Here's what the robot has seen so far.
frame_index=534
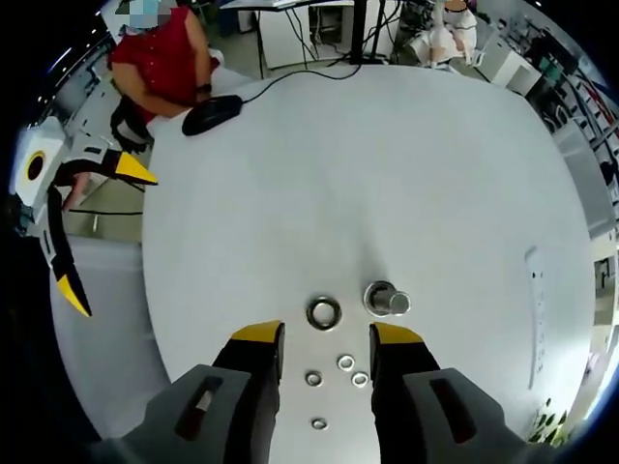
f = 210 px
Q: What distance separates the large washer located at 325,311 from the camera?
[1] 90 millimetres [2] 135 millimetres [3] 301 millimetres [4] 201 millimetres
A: [4]
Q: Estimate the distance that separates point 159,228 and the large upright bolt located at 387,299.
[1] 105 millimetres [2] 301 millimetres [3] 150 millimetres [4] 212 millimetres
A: [2]
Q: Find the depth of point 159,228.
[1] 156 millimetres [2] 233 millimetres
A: [2]
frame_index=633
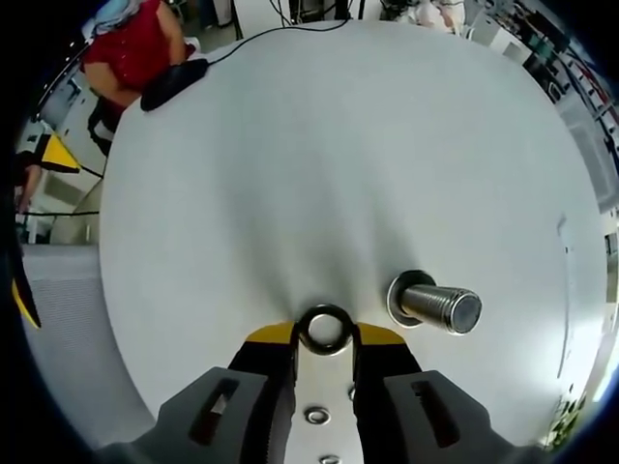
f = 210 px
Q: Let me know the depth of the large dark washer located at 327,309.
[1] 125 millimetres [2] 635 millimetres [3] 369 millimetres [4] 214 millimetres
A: [1]
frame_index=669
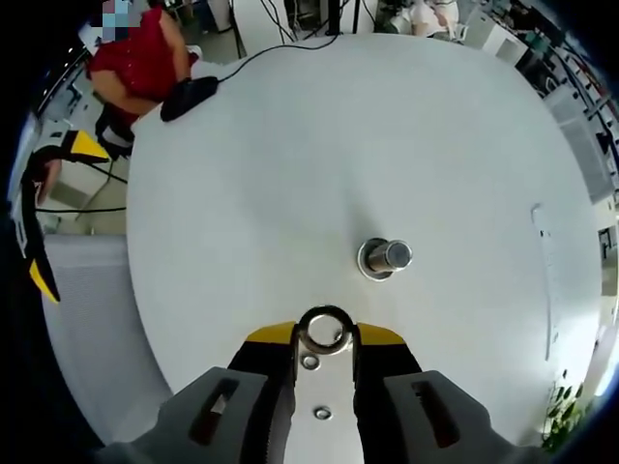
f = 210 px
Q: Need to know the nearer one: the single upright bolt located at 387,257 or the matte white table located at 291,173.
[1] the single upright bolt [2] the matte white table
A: [1]
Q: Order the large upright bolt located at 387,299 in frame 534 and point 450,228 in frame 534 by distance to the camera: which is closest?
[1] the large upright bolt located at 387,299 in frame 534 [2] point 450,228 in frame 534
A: [1]
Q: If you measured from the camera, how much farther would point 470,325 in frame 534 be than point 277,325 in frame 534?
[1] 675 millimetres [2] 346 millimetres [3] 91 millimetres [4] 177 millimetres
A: [3]
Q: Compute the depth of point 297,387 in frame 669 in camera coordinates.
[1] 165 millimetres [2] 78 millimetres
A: [1]
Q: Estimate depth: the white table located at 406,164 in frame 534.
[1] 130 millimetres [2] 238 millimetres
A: [2]
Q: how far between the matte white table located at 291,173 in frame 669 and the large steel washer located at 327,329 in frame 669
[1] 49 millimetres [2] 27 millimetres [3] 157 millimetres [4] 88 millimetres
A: [3]
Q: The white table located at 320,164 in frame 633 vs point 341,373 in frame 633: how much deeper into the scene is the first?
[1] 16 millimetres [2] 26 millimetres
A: [2]
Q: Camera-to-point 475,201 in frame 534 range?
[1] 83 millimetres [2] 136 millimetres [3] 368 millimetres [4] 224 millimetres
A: [4]
